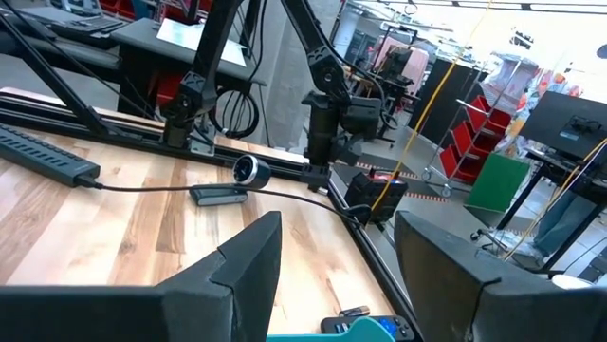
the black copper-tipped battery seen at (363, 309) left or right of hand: right
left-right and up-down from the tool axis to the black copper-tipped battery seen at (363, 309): right by 2.8 in; down by 11.4 in
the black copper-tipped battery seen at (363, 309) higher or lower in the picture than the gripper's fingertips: lower
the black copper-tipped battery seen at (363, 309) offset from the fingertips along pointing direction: 10.0 in
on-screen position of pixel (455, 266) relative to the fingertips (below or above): below
